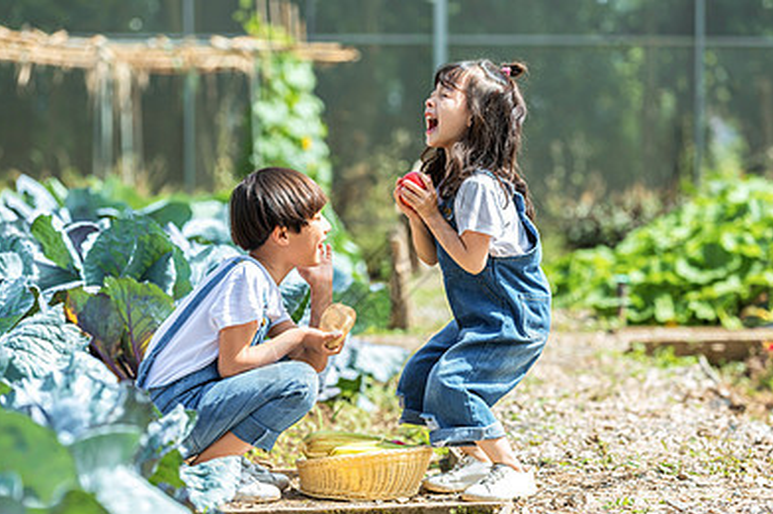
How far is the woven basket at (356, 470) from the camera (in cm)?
511.3
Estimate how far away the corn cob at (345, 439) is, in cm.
553.1
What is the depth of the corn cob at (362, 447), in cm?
537.5
